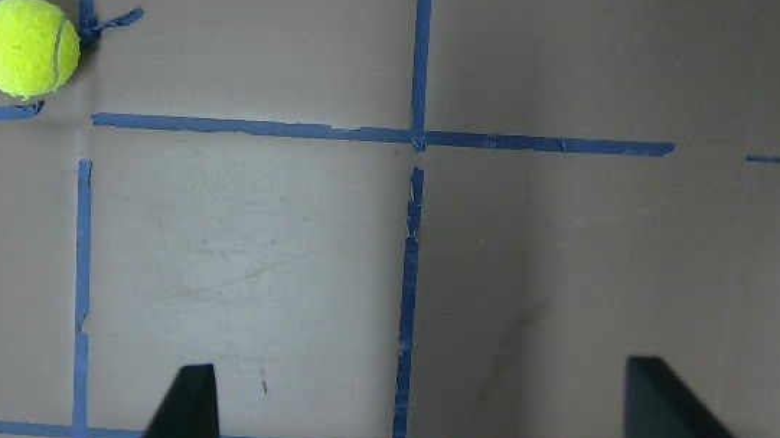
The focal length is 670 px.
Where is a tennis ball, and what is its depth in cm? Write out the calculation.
Position in the image: (22, 42)
Opposite edges: (0, 0), (46, 91)
Apparent size = sqrt((46 - 0)^2 + (91 - 0)^2) = 102 px
True size ≈ 6.4 cm
Depth = focal length * true size / apparent size = 670 * 6.4 / 102 = 42.0 cm
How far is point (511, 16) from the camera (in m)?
0.47
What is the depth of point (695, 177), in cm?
48.2
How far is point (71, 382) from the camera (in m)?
0.50
